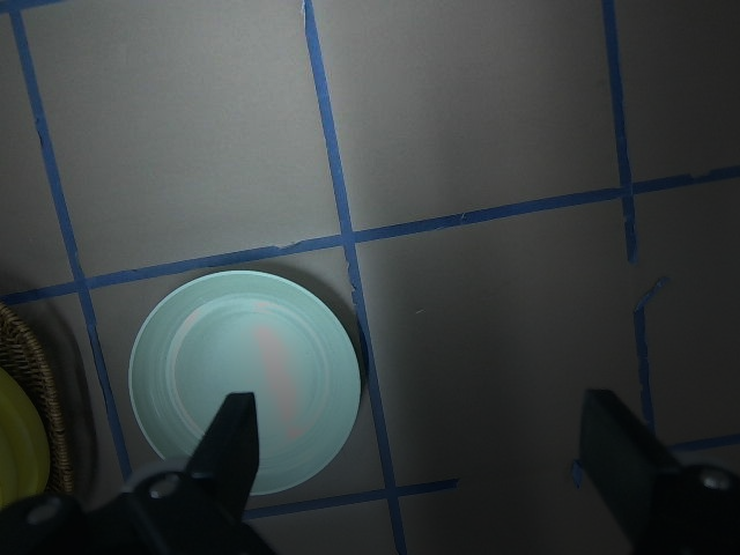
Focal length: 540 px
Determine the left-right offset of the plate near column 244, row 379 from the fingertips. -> Left: 5.4 inches.
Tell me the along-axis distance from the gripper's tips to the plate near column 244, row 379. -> 11.8 inches.
